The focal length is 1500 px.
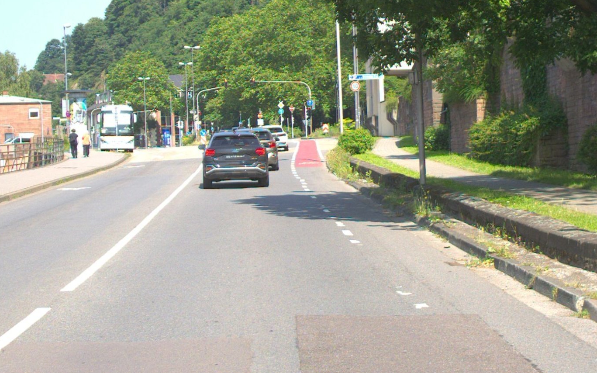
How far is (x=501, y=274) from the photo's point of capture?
1616cm

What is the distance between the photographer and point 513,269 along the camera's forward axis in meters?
16.2

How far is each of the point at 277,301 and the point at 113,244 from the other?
25.3 ft

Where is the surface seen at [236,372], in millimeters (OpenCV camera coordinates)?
(-397, 1176, 9533)

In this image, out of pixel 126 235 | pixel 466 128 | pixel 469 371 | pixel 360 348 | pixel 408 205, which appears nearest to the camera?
pixel 469 371

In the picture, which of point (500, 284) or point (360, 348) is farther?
point (500, 284)

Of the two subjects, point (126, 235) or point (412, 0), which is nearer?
point (126, 235)

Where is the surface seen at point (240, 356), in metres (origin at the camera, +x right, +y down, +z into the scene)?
(-0.39, 1.13, 10.04)

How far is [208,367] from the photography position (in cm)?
977

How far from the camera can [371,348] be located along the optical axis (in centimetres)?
1052

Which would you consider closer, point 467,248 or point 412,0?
point 467,248

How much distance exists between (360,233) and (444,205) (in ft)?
15.0

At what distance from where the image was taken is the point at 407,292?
14506mm

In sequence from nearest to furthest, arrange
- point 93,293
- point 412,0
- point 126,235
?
point 93,293 < point 126,235 < point 412,0

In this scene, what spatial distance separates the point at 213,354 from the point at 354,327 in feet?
5.52

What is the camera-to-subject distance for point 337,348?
34.5ft

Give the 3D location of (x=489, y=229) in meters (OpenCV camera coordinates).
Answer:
(2.67, 0.61, 21.00)

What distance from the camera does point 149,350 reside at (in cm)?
1053

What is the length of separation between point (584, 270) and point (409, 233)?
7.47m

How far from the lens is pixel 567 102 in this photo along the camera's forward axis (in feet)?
129

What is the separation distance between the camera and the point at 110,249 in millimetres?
20144

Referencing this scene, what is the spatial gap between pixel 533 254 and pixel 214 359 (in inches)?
320

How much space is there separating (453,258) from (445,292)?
388cm
